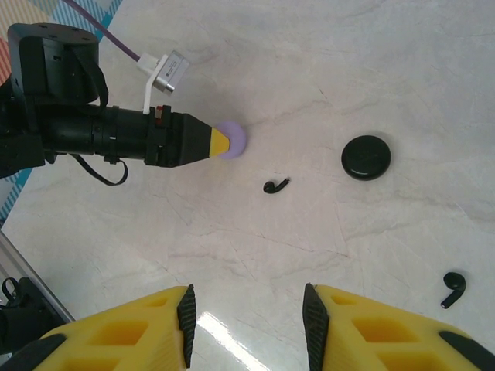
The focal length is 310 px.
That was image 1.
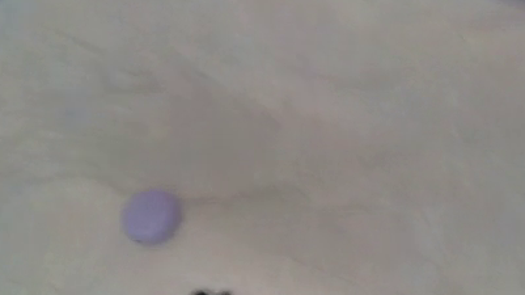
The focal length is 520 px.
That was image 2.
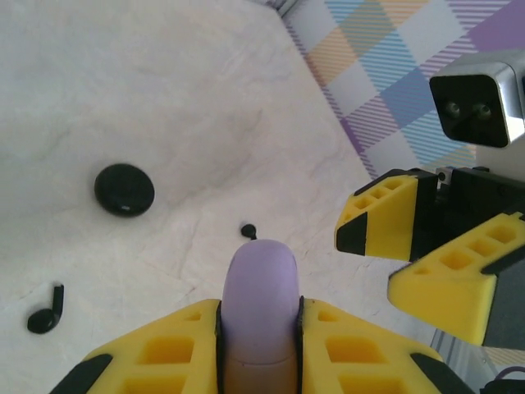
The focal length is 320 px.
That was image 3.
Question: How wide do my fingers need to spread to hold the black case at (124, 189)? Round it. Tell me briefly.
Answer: Probably around 5 cm.

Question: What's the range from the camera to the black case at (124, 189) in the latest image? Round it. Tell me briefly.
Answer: I'd say 27 cm.

